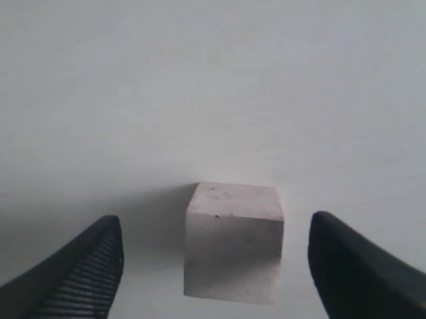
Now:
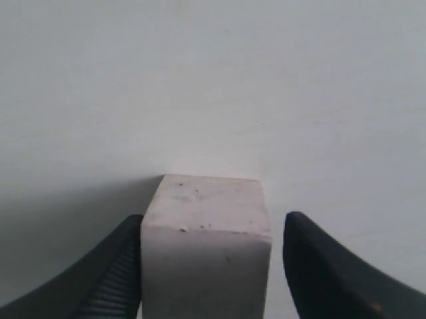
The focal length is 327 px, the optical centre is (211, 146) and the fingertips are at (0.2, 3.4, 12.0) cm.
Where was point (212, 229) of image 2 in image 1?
[239, 216]
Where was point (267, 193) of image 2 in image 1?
[282, 196]
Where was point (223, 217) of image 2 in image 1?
[248, 209]
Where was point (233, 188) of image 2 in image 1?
[254, 192]
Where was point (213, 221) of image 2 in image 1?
[239, 212]
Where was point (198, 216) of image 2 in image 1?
[227, 208]
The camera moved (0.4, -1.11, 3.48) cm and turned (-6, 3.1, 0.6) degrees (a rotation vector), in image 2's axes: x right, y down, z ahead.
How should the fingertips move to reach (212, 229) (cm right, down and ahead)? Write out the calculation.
Same point in image 1: (239, 216)
Lens distortion: small
Corrected for the turn = (239, 216) rotated by (6, -3.1, -0.6) degrees = (221, 180)
Shift in y = 180 - 229 = -49 px
Pixels from centre = 180 - 146 = 34 px
Depth = (focal length * move down - pixels from centre * move ahead) / shift = (327 * (-1.11) - 34 * 3.48) / (-49) = (-362.97 - 118.32) / (-49) = -481.29 / (-49) = 9.8 cm
Right of the camera = (x - centre x) * depth / focal length = (212 - 211) * 9.8 / 327 = 0.0 cm
Down from the camera = (y - centre y) * depth / focal length = (229 - 146) * 9.8 / 327 = 2.5 cm
Offset = (right, down, depth) - fingertips = (0.0, 2.5, 9.8) - (0.2, 3.4, 12.0) = (-0.2, -0.9, -2.2) cm
Between the fingers? maybe
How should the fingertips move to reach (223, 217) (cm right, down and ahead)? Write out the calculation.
Same point in image 1: (248, 209)
Lens distortion: small
Corrected for the turn = (248, 209) rotated by (6, -3.1, -0.6) degrees = (230, 174)
Shift in y = 174 - 217 = -43 px
Pixels from centre = 174 - 146 = 28 px
Depth = (focal length * move down - pixels from centre * move ahead) / shift = (327 * (-1.11) - 28 * 3.48) / (-43) = (-362.97 - 97.44) / (-43) = -460.41 / (-43) = 10.7 cm
Right of the camera = (x - centre x) * depth / focal length = (223 - 211) * 10.7 / 327 = 0.4 cm
Down from the camera = (y - centre y) * depth / focal length = (217 - 146) * 10.7 / 327 = 2.3 cm
Offset = (right, down, depth) - fingertips = (0.4, 2.3, 10.7) - (0.2, 3.4, 12.0) = (0.2, -1.1, -1.3) cm
Between the fingers? maybe
